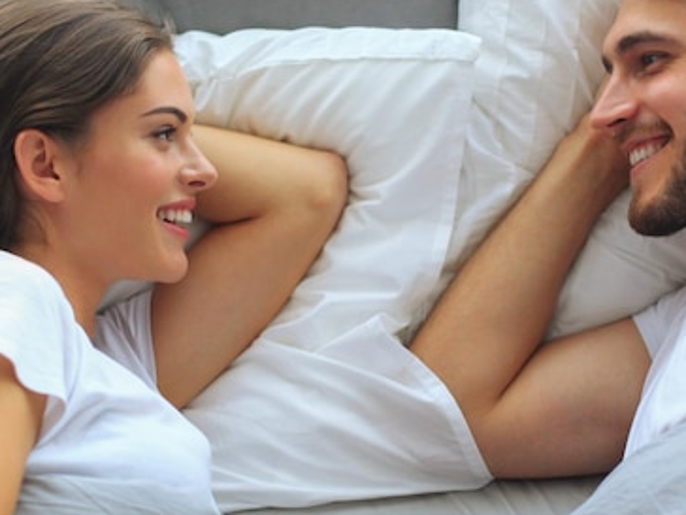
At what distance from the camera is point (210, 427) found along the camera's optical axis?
4.87 feet

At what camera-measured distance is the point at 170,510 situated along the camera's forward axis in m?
1.15

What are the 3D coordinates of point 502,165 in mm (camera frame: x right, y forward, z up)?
(199, 1589, 115)

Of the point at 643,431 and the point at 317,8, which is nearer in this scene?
the point at 643,431

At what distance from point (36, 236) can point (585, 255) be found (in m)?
0.67

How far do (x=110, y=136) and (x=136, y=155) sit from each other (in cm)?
3

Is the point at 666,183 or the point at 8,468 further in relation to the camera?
the point at 666,183

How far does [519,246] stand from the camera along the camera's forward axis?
155 centimetres

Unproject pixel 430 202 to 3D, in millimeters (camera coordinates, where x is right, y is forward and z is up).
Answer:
(108, 1569, 67)

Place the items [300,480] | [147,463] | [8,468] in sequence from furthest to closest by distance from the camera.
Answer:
[300,480] → [147,463] → [8,468]

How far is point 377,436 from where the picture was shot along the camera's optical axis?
149 cm

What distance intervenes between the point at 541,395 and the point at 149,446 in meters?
0.50

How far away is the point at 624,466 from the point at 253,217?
55 centimetres

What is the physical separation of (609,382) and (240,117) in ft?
1.81

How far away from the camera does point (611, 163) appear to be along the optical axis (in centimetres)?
156

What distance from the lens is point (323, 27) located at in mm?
1663

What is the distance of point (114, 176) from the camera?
1330mm

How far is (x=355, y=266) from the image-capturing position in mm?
1542

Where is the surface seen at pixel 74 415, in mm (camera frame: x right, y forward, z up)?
(-247, 1189, -146)

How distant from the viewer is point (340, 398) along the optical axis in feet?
4.91

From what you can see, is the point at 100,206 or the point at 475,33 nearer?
the point at 100,206

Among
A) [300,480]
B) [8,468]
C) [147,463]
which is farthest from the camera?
[300,480]

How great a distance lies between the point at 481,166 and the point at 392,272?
180 mm
